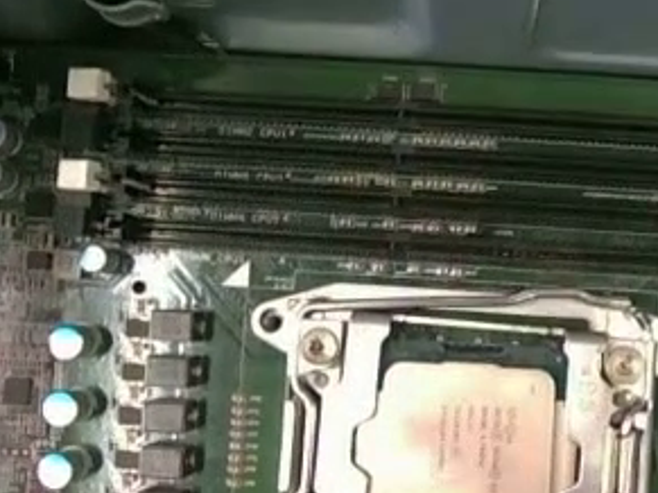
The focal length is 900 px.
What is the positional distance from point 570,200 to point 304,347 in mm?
70

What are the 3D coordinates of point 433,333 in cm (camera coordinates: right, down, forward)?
(2.4, 2.0, 20.4)

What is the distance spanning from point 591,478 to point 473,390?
0.033 metres

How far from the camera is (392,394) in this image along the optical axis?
20.0 cm

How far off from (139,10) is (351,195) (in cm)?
6.0

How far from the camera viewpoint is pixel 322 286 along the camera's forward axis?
212 mm

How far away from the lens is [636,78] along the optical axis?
20.5cm

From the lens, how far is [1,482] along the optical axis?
0.724 feet

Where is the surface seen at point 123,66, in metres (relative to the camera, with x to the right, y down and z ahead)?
(-0.048, -0.042, 0.225)

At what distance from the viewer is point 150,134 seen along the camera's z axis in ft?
0.715

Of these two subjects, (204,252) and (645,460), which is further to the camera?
(204,252)

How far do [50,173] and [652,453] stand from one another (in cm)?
15.5

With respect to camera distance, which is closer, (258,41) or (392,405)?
(392,405)

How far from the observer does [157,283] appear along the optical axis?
0.219m

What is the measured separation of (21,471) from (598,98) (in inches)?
6.30

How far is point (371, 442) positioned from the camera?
201mm

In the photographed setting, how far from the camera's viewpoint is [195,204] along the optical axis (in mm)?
218

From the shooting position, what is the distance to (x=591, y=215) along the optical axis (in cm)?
20.1

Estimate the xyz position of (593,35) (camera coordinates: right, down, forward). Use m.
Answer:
(0.056, -0.045, 0.187)
